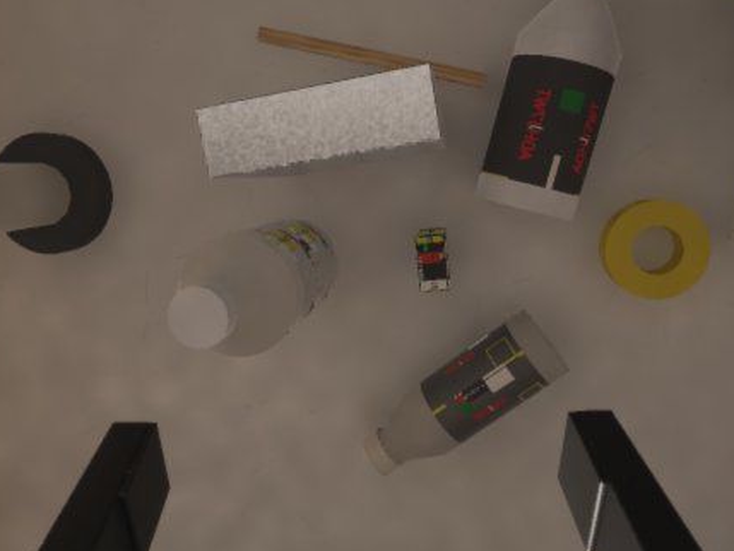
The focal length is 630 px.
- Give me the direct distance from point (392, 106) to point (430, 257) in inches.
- Approximately 5 in.
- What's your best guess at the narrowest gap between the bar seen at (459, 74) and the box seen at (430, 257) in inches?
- Approximately 4 in.
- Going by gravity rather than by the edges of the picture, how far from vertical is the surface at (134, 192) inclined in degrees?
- Approximately 90°.
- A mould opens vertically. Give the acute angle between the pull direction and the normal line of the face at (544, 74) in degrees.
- Approximately 22°.
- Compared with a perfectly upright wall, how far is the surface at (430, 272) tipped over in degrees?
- Approximately 90°.
